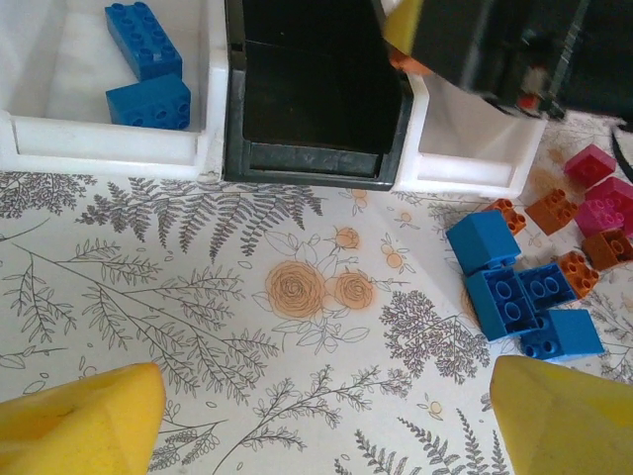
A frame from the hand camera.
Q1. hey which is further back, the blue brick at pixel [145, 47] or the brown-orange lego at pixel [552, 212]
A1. The brown-orange lego is more distant.

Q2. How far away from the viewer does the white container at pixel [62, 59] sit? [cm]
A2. Looks like 27.2 cm.

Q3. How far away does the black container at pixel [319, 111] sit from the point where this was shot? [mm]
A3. The depth is 327 mm.

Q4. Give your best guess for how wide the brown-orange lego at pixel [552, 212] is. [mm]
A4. 37 mm

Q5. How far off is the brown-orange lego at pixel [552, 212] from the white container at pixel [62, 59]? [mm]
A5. roughly 410 mm

